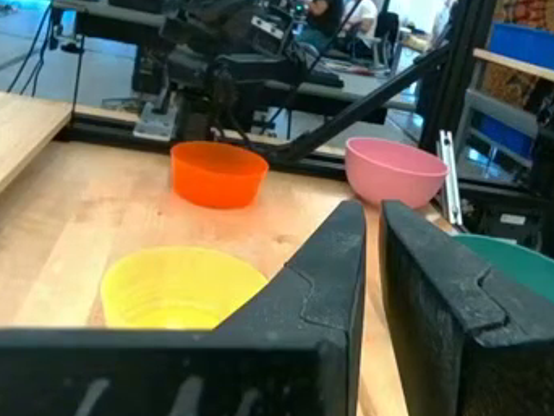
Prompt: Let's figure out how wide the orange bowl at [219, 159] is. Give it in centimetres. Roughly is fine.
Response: That'd be about 10 cm.

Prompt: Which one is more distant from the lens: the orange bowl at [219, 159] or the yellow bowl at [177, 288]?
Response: Looks like the orange bowl.

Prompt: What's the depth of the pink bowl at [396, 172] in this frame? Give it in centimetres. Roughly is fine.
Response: Approximately 66 cm.

